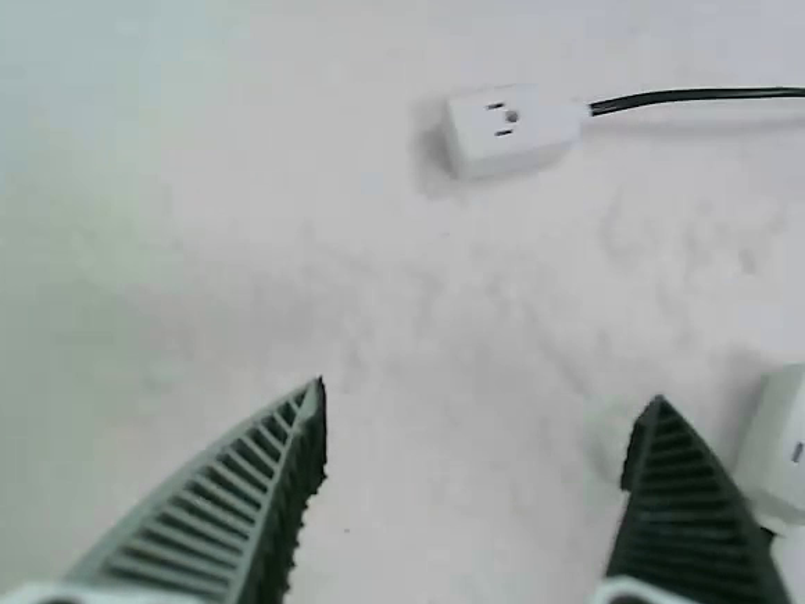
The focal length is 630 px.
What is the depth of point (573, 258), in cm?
24.7
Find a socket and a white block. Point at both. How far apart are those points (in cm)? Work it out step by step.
Socket: at (507, 132), depth ≈ 24.3 cm
White block: at (784, 442), depth ≈ 22.5 cm
Gap in the image plane ≈ 14.9 cm
Depth gap = 24.3 − 22.5 = 1.8 cm
Straight-line distance = √(gap in the image plane² + depth gap²) = √(14.9² + 1.8²) = 15.0 cm
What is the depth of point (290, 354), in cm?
24.3
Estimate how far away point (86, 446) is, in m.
0.24
